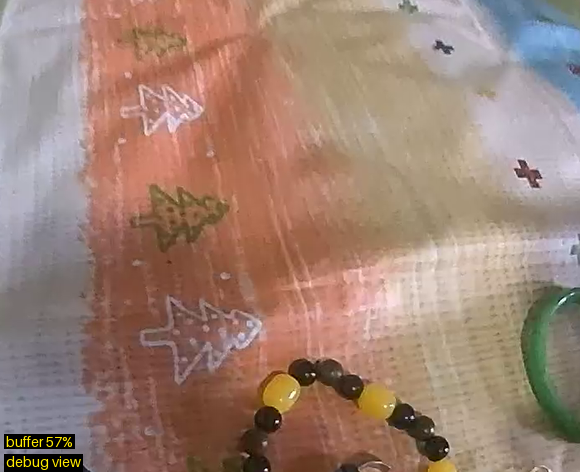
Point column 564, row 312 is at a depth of 0.22 m.
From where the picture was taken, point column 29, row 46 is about 0.28 m away.
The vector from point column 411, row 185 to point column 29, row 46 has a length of 0.24 m.
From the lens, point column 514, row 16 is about 0.39 m away.
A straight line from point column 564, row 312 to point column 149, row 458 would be 0.19 m long.
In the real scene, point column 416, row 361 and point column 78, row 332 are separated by 0.13 m, point to point.
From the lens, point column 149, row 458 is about 0.16 m away.
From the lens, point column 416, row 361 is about 0.19 m away.
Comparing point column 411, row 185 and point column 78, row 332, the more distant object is point column 411, row 185.
